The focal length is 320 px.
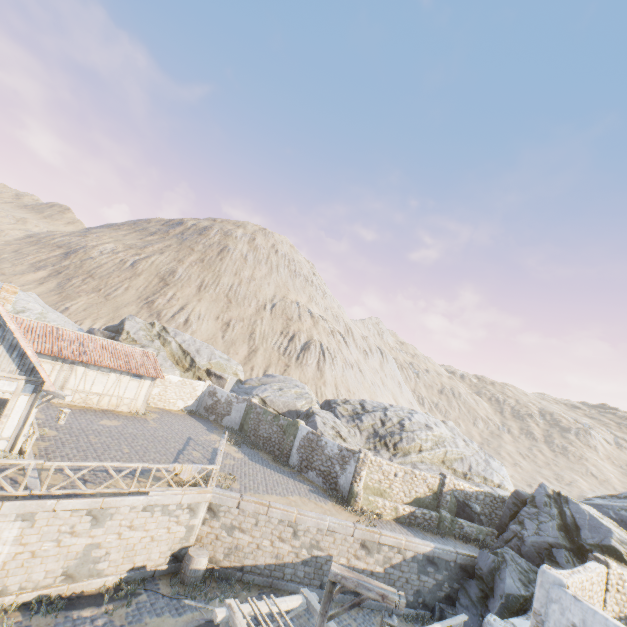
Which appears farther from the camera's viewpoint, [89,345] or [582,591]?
[89,345]

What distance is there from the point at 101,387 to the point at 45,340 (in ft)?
15.2

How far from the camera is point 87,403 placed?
22.0 metres

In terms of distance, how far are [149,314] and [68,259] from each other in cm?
2620

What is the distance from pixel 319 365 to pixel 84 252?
55.1 m

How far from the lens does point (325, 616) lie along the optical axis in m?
6.21

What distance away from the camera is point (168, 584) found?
43.0 feet

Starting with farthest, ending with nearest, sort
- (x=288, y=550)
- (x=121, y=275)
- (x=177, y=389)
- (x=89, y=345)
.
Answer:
(x=121, y=275) > (x=177, y=389) > (x=89, y=345) > (x=288, y=550)

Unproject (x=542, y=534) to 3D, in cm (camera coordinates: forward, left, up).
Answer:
(1632, -1171, -1134)

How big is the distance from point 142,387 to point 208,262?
5553cm

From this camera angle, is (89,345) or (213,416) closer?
(89,345)

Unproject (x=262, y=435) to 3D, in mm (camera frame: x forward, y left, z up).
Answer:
(26161, 4202, -10074)

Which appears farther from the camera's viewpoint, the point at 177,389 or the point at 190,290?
the point at 190,290

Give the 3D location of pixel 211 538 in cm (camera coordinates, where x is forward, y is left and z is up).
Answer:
(1476, 475, -1049)

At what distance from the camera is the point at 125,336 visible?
33.6 m

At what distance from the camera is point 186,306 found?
59736mm

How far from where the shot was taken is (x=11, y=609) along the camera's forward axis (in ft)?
32.8

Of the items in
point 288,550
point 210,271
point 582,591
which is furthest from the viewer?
point 210,271

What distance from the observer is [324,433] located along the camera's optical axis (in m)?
25.0

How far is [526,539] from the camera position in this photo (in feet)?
53.7

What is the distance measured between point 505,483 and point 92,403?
32.4 meters

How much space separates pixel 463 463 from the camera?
2775 centimetres

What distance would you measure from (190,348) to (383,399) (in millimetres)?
46525
